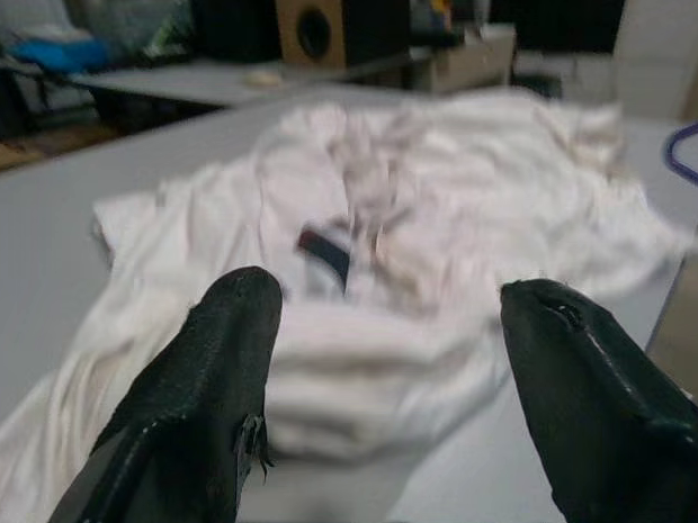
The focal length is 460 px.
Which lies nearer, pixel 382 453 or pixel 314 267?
pixel 382 453

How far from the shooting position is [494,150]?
484 mm

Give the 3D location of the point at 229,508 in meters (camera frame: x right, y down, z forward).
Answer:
(-0.019, 0.039, 0.072)

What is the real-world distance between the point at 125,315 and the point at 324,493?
5.87 inches

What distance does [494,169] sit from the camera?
1.560 ft

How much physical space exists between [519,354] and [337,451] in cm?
13.5

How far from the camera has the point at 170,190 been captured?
0.467 meters

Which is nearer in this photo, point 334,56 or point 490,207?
point 490,207

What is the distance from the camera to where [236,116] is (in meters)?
0.791

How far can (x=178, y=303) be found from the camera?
0.262 metres

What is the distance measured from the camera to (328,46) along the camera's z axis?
42.38 inches

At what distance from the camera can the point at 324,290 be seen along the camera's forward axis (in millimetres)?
285

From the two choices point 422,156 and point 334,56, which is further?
point 334,56

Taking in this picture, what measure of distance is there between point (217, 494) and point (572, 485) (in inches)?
2.21

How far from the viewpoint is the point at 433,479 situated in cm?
20.1

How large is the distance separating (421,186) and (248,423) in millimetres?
409

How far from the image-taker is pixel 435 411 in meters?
0.230

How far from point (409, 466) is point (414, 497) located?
1.5 cm

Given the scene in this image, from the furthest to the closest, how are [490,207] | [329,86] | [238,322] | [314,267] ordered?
[329,86]
[490,207]
[314,267]
[238,322]

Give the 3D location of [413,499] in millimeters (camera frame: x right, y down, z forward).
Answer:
(28, 103, 195)

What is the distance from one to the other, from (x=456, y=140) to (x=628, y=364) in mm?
490

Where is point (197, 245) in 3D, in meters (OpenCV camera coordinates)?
(-0.102, -0.010, 0.309)

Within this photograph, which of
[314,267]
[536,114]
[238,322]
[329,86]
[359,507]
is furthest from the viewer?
[329,86]
